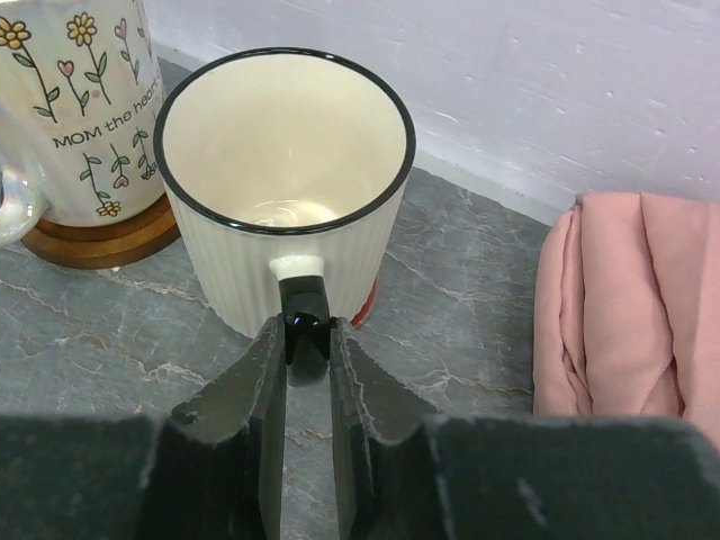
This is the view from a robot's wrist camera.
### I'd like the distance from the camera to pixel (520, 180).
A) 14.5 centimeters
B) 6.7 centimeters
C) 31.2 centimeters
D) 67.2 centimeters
C)

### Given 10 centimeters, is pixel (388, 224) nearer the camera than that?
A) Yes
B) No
B)

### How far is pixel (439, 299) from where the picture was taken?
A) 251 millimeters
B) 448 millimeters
A)

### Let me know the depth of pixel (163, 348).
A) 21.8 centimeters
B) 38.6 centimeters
A)

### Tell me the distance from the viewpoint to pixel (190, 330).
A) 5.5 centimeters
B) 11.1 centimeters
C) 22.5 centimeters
C)

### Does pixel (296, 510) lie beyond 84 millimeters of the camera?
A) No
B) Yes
B)

